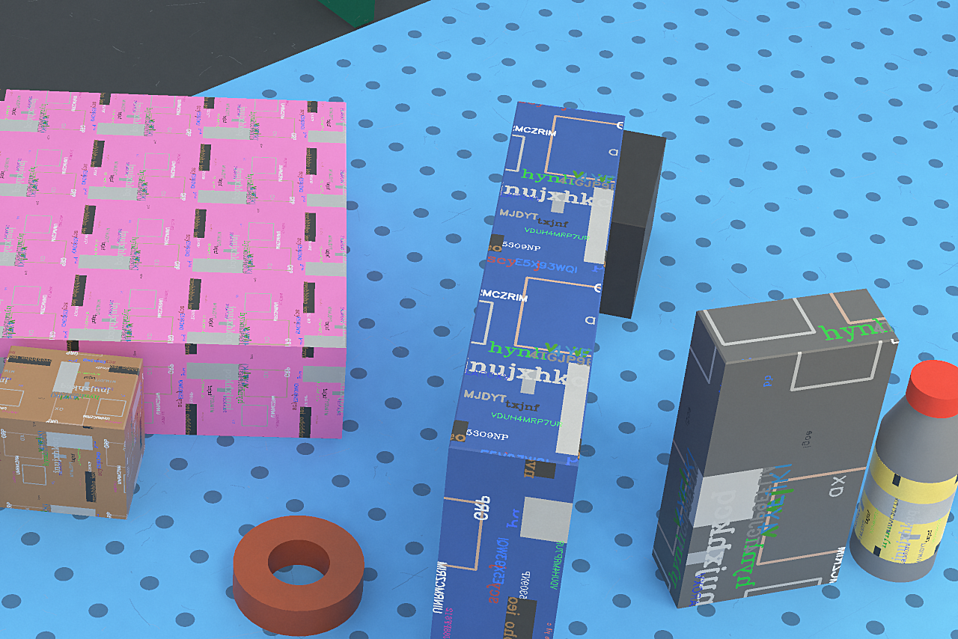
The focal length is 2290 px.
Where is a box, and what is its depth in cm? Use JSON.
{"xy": [771, 444], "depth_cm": 113.6}
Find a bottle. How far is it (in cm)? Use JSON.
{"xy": [910, 479], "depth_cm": 118.0}
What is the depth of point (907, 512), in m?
1.194
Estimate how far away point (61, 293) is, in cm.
124.8
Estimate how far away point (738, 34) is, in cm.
162.5
